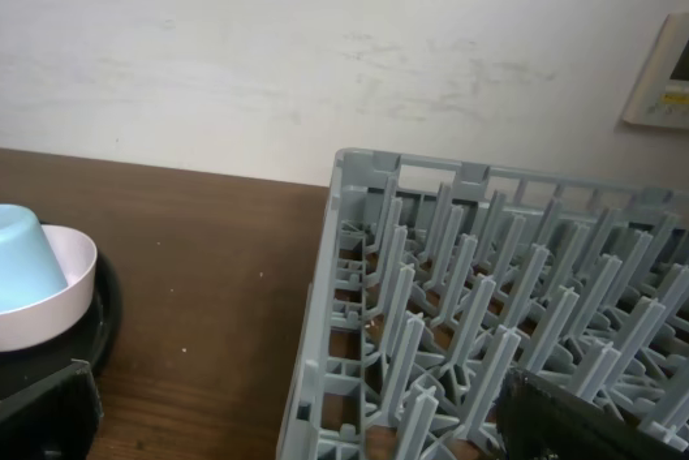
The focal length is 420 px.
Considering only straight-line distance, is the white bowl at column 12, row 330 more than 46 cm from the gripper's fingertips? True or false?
false
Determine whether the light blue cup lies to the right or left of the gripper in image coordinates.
left
